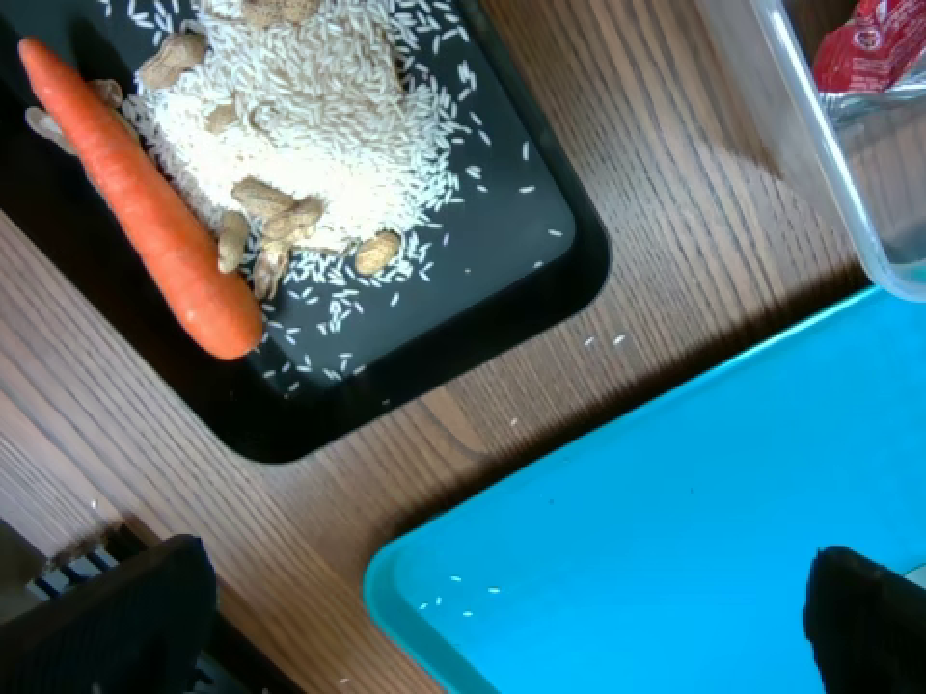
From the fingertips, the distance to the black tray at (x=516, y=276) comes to 195 millimetres.
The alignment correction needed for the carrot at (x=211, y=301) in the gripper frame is 123 millimetres to the left and 23 millimetres down.
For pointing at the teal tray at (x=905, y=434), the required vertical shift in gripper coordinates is down.
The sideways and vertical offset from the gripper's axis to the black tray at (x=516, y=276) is 2 millimetres to the right and 22 millimetres down.
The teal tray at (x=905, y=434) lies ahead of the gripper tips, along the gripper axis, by 191 millimetres.
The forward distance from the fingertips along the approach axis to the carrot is 167 millimetres.
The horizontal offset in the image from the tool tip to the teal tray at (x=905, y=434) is 198 millimetres to the right.
